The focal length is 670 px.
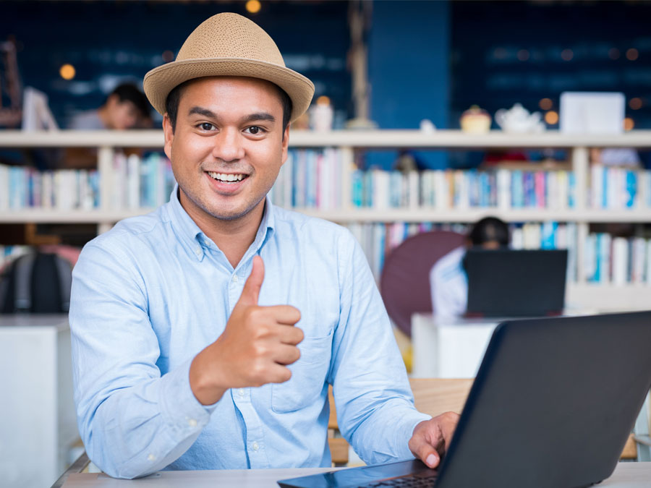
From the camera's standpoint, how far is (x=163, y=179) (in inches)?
144

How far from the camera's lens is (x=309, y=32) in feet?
23.1

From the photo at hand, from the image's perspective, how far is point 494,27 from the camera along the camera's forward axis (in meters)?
6.94

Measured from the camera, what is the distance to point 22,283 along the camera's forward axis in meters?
2.99

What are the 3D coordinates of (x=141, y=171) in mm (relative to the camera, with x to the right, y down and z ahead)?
(-1003, -394, 3645)

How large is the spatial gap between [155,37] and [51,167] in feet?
11.4

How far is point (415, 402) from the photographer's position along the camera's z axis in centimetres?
135

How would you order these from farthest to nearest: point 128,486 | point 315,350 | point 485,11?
point 485,11
point 315,350
point 128,486

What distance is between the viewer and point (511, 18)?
6.94 m

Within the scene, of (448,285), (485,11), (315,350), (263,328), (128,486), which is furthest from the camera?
(485,11)

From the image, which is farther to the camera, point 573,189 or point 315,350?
point 573,189

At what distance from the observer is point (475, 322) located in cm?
278

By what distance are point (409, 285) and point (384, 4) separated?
2515 millimetres

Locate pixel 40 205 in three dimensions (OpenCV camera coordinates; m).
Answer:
(-1.56, -0.21, 3.67)

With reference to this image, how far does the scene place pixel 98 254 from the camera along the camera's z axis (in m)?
1.12

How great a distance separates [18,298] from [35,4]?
504 cm

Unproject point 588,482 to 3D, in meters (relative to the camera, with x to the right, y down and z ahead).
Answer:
(0.33, 0.30, 0.85)

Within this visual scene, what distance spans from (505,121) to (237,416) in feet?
10.2

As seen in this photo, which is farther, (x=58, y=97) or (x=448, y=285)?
(x=58, y=97)

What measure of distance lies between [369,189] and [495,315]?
4.04 feet

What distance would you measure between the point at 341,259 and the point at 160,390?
55 cm

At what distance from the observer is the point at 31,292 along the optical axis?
3.00m

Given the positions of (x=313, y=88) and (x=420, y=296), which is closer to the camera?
(x=313, y=88)
